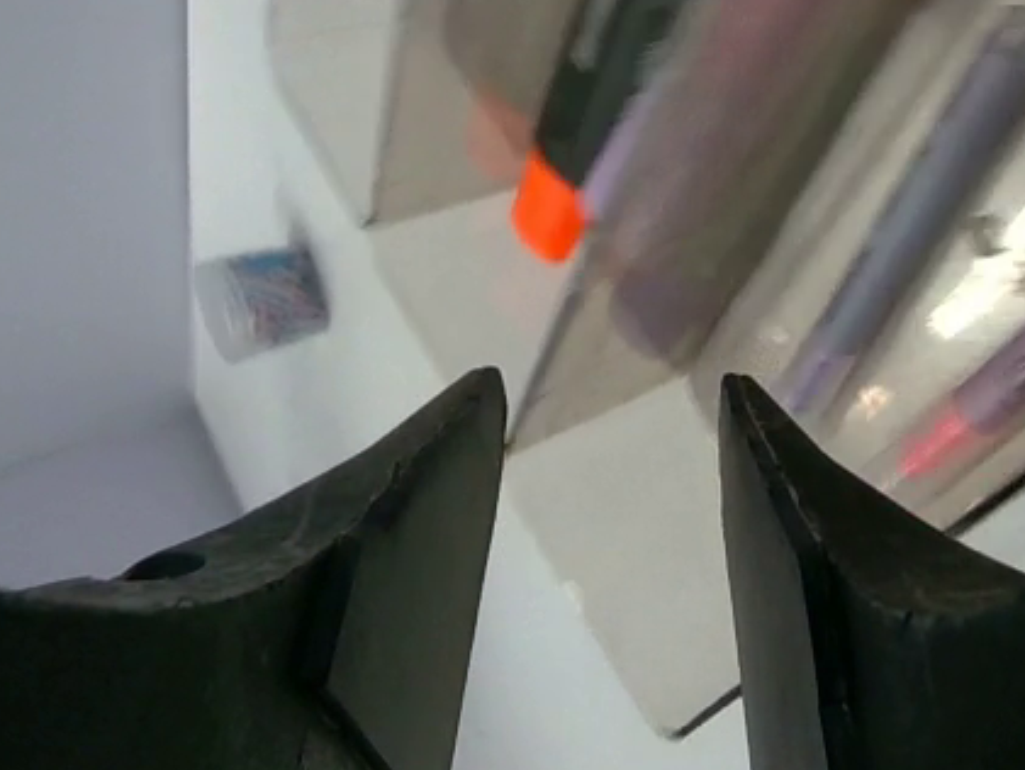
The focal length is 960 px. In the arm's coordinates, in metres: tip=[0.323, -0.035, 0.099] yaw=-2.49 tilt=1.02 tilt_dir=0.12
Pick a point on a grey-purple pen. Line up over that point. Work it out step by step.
Grey-purple pen: at (941, 196)
Spot straight below the gripper: (943, 270)
Error right in the image: about -0.002 m
Error up in the image: about 0.015 m
Image right, in the arm's axes = (cos(yaw), sin(yaw)) = (cos(-2.49), sin(-2.49)) = (-0.795, -0.606)
Image up, in the arm's axes = (-sin(yaw), cos(yaw)) = (0.606, -0.795)
Move = error right * image right + error up * image up = -0.002 * (-0.795, -0.606) + 0.015 * (0.606, -0.795) = (0.011, -0.011) m
New position = tip + move = (0.323, -0.035) + (0.011, -0.011) = (0.334, -0.046) m
Distance to move = sqrt(0.011^2 + (-0.011)^2) = 0.016 m
Lined up before moving (within 0.02 m)? 0.016 < 0.02, so yes
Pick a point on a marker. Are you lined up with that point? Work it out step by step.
Marker: at (605, 59)
Spot straight below the gripper: (943, 270)
Error right in the image: about -0.088 m
Error up in the image: about 0.030 m
Image right, in the arm's axes = (cos(yaw), sin(yaw)) = (cos(-2.49), sin(-2.49)) = (-0.795, -0.606)
Image up, in the arm's axes = (-sin(yaw), cos(yaw)) = (0.606, -0.795)
Move = error right * image right + error up * image up = -0.088 * (-0.795, -0.606) + 0.030 * (0.606, -0.795) = (0.088, 0.029) m
New position = tip + move = (0.323, -0.035) + (0.088, 0.029) = (0.411, -0.006) m
Distance to move = sqrt(0.088^2 + 0.029^2) = 0.093 m
Lined up (within 0.02 m)? 0.093 >= 0.02, so no
